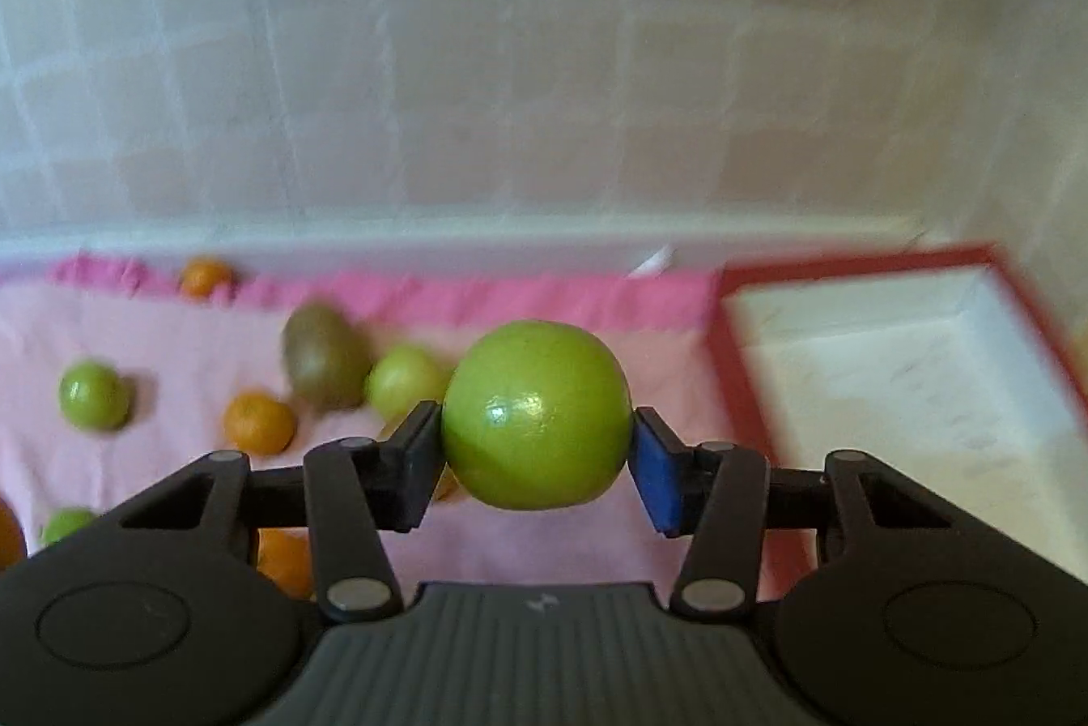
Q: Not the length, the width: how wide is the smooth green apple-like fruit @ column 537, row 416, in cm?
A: Somewhere near 4.0 centimetres.
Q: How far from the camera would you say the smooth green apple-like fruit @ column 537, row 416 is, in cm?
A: Around 12.0 centimetres.
